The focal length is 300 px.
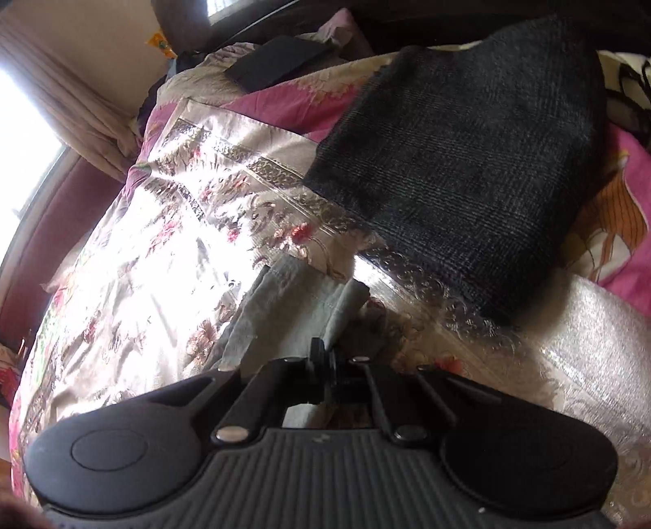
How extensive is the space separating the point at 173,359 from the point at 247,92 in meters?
0.42

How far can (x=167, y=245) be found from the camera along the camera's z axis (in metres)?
0.46

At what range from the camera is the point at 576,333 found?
0.11 metres

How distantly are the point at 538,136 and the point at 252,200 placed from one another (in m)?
0.29

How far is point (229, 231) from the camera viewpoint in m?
0.34

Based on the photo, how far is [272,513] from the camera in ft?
0.12

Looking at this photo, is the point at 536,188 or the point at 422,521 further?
the point at 536,188

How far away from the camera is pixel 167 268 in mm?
415

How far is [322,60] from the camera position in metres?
0.41

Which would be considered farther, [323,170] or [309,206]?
[309,206]

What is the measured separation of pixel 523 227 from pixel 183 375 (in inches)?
12.01

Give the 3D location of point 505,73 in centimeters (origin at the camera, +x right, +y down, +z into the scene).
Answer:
(13.1, -14.2, 15.3)

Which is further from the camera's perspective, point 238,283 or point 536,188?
point 238,283

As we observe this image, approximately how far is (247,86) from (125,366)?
0.49 meters

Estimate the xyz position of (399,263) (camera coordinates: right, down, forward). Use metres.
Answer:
(0.056, -0.007, 0.213)

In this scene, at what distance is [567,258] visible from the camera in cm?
12.5

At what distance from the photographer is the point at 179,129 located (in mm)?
524

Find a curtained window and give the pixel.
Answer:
(25, 134)
